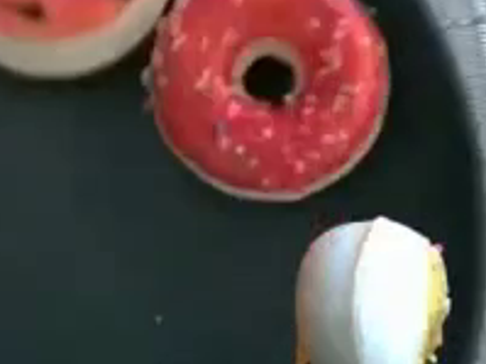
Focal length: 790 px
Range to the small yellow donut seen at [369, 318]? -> approx. 91 mm
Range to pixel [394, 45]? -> approx. 176 mm
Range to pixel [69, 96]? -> approx. 181 mm
